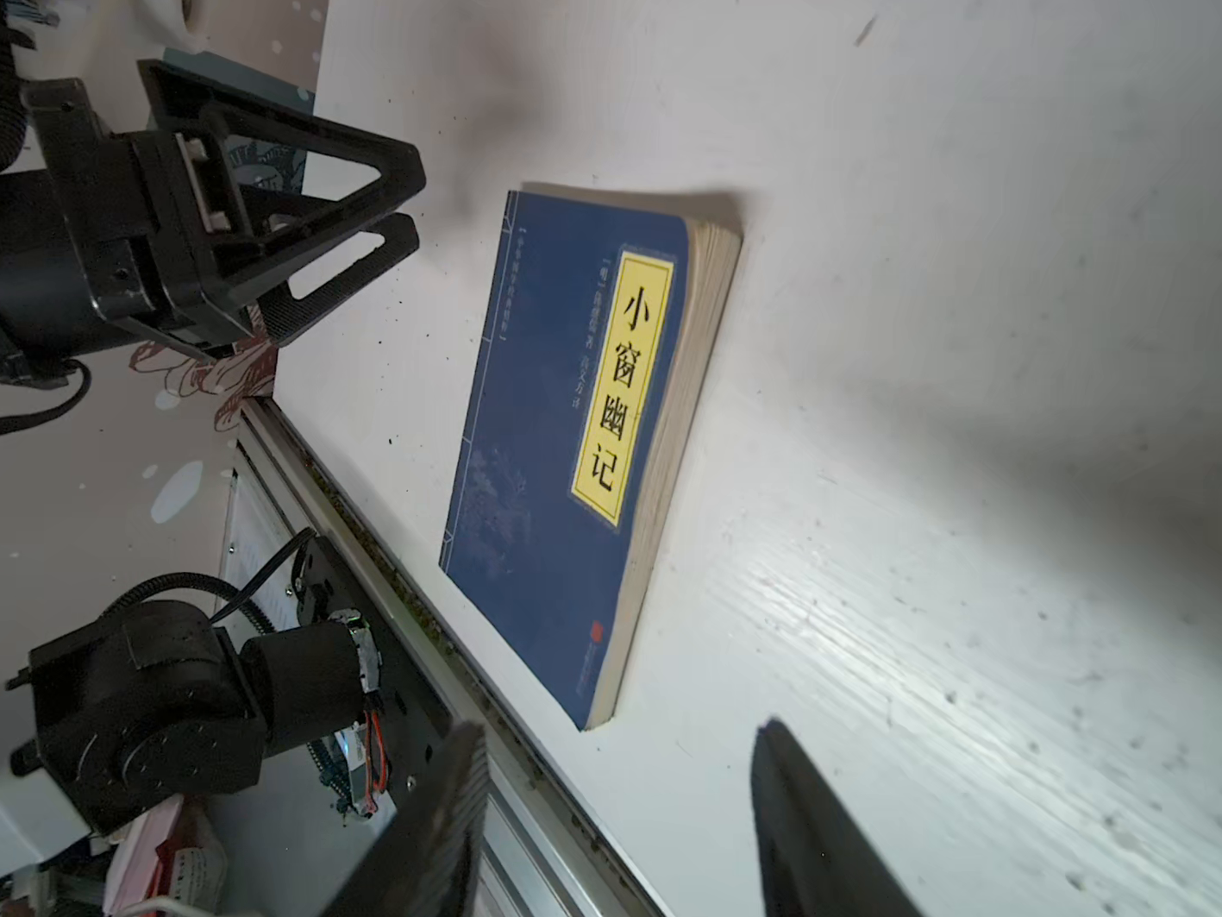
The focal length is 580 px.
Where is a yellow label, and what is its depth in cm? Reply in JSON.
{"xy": [623, 388], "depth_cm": 21.6}
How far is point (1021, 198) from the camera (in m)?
0.145
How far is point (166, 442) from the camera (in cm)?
53.4
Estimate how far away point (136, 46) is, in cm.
20.6
